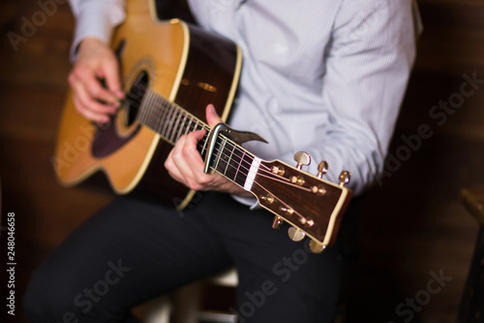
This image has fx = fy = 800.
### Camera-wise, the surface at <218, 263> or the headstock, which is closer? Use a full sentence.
Of the surface at <218, 263> and the headstock, the camera is closer to the headstock.

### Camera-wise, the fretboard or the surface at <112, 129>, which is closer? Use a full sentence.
Of the fretboard and the surface at <112, 129>, the camera is closer to the fretboard.

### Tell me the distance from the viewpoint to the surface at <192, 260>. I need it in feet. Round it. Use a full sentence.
The surface at <192, 260> sits 6 feet from the camera.

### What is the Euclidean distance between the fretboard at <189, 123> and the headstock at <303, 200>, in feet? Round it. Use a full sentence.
The headstock at <303, 200> lies at a distance from the fretboard at <189, 123> of about 1 foot.

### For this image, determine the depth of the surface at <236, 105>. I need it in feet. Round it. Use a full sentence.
From the viewpoint of this photo, the surface at <236, 105> is 6 feet away.

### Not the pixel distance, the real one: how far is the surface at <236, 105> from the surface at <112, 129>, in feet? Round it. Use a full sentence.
The distance separating the surface at <236, 105> and the surface at <112, 129> is roughly 1 foot.

